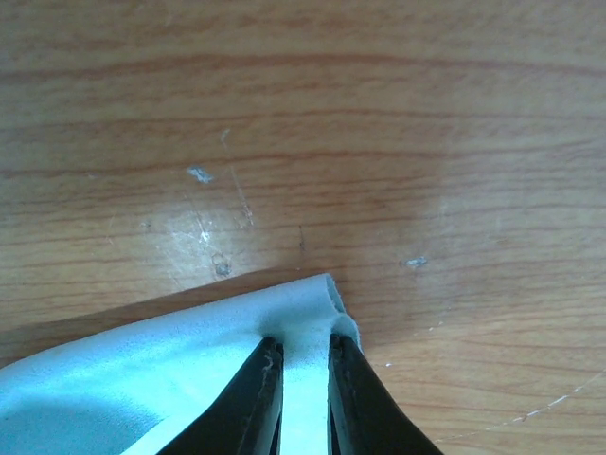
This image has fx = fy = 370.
I need to know which is nearer the camera, the spot at <22, 135> or the spot at <219, 298>. Answer: The spot at <22, 135>
Who's farther from the camera here, the spot at <170, 24> or the spot at <435, 411>? Answer: The spot at <435, 411>
From where this photo was taken, how far away is the spot at <529, 423>? Answer: 11.2 cm
Compute the depth of the spot at <253, 95> in camera coordinates. Answer: 6.2 cm
Depth estimate for the spot at <168, 370>, please. Answer: 9.5 cm
